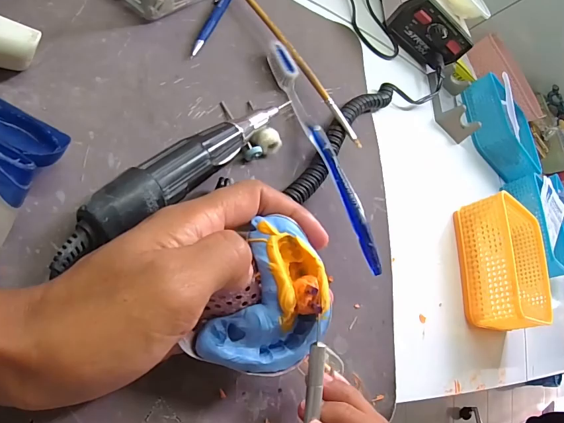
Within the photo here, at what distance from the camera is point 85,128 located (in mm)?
203

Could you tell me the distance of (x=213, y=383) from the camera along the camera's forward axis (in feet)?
0.64

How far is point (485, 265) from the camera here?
14.54 inches

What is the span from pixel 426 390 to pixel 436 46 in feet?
1.37

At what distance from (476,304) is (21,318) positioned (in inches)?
15.10

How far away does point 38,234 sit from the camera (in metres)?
0.17

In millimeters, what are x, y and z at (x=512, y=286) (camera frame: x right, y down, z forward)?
(222, 58, 340)

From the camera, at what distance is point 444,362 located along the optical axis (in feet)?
1.09

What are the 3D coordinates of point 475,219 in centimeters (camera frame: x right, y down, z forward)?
(20.2, 0.0, 39.1)

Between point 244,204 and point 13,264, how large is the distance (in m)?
0.11

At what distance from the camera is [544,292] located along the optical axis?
16.17 inches

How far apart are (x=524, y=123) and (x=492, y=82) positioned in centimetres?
12.0

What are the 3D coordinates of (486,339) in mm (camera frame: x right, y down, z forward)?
(233, 128, 396)

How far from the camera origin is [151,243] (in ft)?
0.44

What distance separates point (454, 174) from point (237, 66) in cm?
29.8

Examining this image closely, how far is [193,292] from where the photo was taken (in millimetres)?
121

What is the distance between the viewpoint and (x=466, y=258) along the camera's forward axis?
0.39 metres
